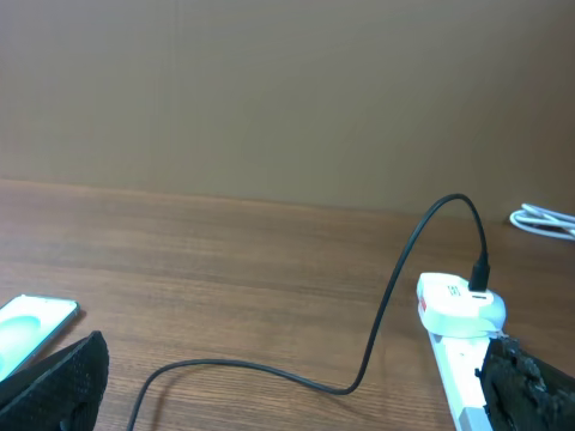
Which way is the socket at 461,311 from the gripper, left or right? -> right
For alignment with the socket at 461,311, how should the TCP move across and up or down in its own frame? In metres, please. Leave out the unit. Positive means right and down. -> 0.141, 0.142
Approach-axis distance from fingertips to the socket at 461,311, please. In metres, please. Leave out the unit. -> 0.196
